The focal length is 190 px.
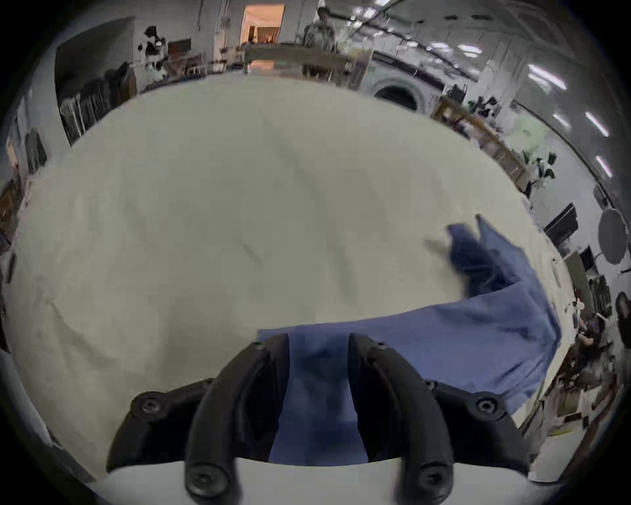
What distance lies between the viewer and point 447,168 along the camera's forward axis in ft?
1.088

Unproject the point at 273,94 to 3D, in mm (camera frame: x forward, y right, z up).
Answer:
(354, -106, 401)

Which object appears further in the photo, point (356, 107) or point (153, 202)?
point (356, 107)

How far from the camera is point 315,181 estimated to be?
0.201 meters

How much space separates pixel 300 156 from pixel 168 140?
0.215 meters

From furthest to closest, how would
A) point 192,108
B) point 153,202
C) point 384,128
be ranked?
point 384,128, point 192,108, point 153,202

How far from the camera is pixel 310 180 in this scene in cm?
20.0

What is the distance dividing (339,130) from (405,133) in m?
0.229

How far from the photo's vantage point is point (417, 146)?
0.348 meters

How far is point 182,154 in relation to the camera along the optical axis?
186 mm

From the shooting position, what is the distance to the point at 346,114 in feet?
1.152

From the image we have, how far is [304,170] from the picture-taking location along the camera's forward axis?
0.207 m

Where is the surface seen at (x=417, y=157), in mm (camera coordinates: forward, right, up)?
(308, 204, 190)

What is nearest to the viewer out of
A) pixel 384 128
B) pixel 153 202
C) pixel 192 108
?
pixel 153 202

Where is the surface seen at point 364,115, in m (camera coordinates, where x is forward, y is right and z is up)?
(0.383, 0.125, 0.352)

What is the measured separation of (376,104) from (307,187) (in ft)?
1.982

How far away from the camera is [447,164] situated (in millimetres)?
347

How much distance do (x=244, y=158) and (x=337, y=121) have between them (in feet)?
0.742

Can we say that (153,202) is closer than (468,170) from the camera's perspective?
Yes

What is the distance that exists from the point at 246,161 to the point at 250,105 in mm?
218

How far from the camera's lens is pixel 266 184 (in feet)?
0.609

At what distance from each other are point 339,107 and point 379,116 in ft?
0.417
